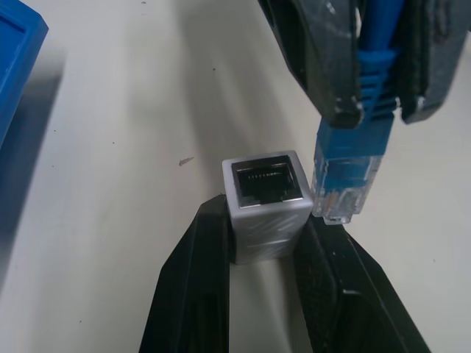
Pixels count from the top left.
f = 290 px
**Question:** I'd like the distance from the camera to the coupler. Give it in mm. Roughly is fine. Format: JSON
**Answer:** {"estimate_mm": 73}

**Question:** Give your best guess for how wide the coupler is. Give it in mm. Roughly is fine. Format: JSON
**Answer:** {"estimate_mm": 21}

